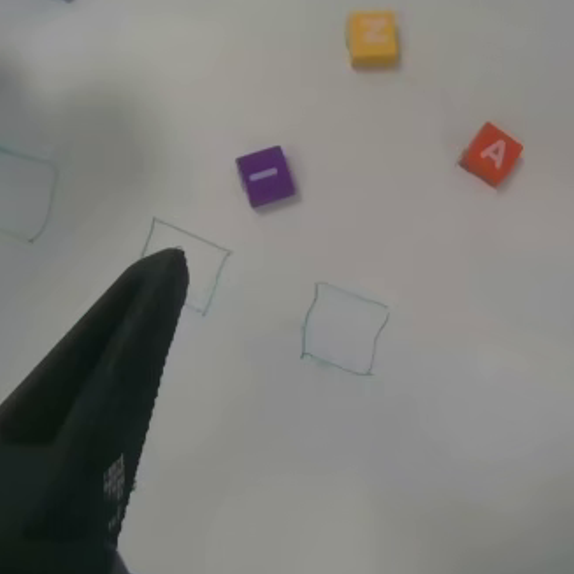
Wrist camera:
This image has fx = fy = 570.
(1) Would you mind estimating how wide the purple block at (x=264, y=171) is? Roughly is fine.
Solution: 3 cm
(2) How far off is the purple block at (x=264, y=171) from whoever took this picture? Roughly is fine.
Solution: 35 cm
